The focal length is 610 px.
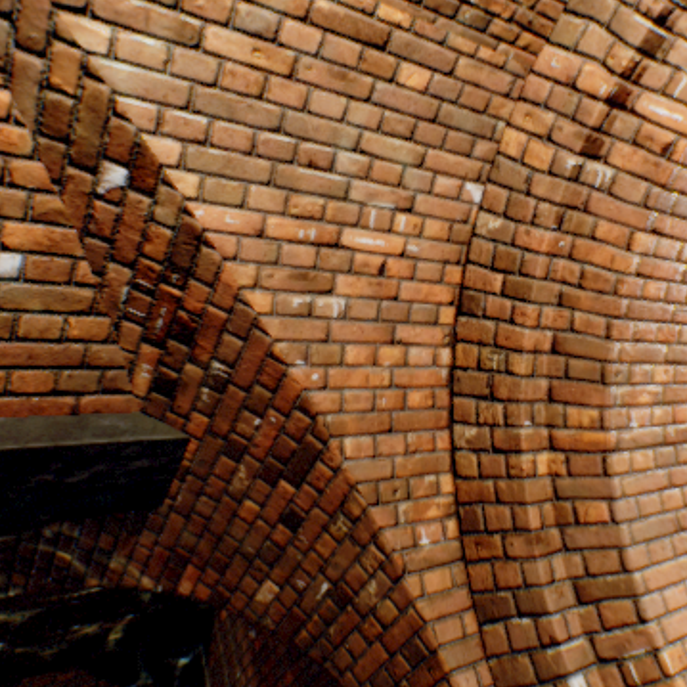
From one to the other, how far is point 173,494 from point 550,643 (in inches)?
70.2

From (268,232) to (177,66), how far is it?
613 millimetres

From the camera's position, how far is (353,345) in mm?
2495

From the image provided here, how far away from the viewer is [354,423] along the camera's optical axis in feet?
8.21

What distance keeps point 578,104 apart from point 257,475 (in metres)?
1.99

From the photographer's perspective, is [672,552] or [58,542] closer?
[672,552]

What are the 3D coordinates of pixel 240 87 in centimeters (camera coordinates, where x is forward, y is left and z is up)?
(201, 33, 85)

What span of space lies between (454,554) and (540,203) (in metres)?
1.50

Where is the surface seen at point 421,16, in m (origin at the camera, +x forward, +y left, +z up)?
(2.13, -0.29, 1.19)

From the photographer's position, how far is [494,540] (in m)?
2.45

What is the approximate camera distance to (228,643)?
520cm

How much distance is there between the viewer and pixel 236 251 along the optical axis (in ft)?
7.23

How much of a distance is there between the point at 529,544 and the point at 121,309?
178 centimetres

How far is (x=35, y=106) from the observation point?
6.26 ft

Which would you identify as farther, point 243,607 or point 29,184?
point 243,607

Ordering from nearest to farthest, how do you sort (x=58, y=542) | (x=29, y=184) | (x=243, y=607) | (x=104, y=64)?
(x=104, y=64) < (x=29, y=184) < (x=243, y=607) < (x=58, y=542)

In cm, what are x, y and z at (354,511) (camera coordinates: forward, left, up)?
(253, -6, -67)

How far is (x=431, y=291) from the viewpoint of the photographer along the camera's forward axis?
8.72 feet

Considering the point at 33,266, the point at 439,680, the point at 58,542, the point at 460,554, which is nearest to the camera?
the point at 33,266

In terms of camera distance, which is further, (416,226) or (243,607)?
(243,607)

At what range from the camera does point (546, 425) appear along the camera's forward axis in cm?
240

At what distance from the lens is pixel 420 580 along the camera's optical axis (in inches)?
98.4

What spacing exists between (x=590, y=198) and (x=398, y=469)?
1339mm
